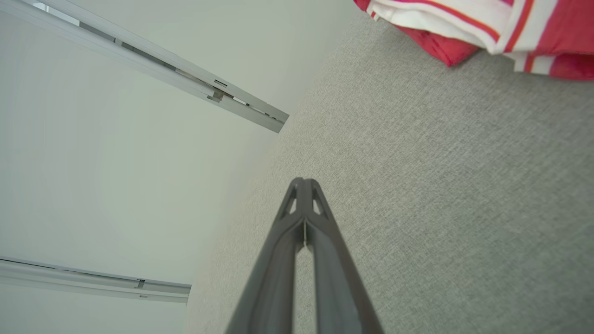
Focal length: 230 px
what depth is the point at [115, 202] at
Measure in cm. Roughly is fine. Just the number. 53
In this picture, how far from the camera is the point at [496, 268]? Measure in cm. Roughly is fine. Just the number. 11
By what amount is the point at [72, 232] deeper than the point at [424, 128]? Measure in cm. Roughly is fine. Just the number. 37
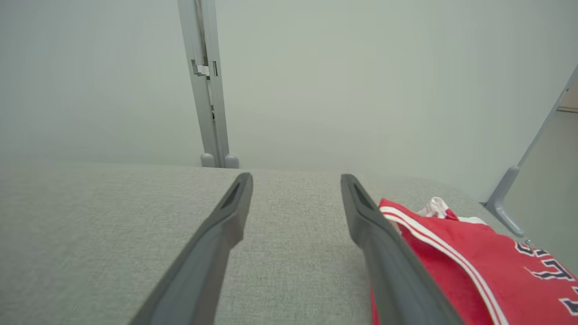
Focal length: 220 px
what depth is the garment located at [469, 266] at
Measure in cm. Roughly is fine. Just the number. 16
In this picture, how far from the camera is the grey metal post located at [205, 85]? Measure in cm. Roughly is fine. Just the number. 59
